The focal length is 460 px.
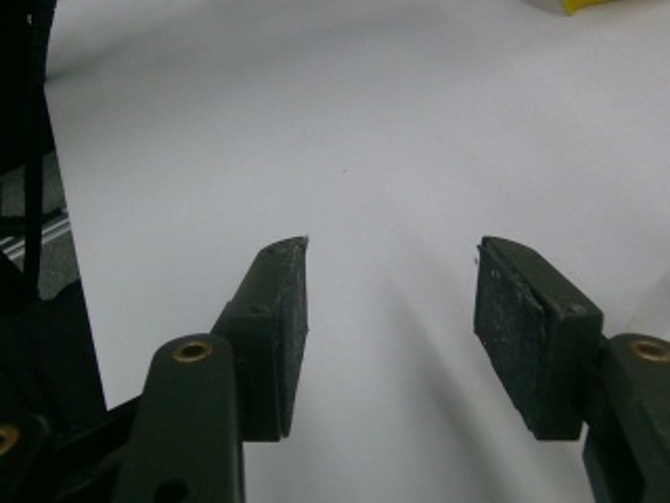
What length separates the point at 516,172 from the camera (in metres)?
0.176

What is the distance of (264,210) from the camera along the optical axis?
0.644ft

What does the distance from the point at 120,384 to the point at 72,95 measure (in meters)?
0.192

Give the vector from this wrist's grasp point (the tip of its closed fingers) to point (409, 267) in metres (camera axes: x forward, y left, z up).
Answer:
(0.054, -0.013, 0.001)

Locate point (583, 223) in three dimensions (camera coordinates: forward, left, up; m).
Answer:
(0.158, -0.089, 0.010)

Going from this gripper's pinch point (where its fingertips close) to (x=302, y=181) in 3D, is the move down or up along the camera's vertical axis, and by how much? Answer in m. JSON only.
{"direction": "up", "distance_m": 0.037}

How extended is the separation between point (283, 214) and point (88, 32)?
0.226 meters

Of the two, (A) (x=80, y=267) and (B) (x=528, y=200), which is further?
(A) (x=80, y=267)

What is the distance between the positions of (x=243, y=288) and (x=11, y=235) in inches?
52.73

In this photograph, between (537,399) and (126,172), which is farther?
(126,172)

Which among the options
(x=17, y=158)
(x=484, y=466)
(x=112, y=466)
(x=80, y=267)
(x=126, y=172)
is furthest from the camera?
(x=17, y=158)

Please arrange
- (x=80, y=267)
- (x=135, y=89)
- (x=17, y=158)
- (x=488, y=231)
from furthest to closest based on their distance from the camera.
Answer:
(x=17, y=158)
(x=135, y=89)
(x=80, y=267)
(x=488, y=231)

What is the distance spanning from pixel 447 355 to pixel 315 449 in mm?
51

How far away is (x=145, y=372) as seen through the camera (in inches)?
6.70

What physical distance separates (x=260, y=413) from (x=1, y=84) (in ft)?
4.017

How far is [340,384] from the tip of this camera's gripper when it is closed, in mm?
55

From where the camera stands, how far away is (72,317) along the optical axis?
249mm

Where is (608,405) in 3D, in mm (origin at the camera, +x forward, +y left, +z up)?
(64, -40, -23)

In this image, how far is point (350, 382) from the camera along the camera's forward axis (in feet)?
0.490

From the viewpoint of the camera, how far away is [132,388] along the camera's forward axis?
0.168 meters

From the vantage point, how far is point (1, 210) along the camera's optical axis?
47.89 inches

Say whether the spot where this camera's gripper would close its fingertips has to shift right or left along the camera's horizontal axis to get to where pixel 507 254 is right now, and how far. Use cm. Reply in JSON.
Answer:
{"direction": "right", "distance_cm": 2.0}

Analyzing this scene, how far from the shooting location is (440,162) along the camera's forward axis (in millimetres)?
187

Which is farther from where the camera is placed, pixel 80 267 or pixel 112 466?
pixel 80 267

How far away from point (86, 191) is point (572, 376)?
0.230 m

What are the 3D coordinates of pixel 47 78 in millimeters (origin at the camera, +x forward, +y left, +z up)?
(292, 180, 108)

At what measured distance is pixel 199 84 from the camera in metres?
0.253
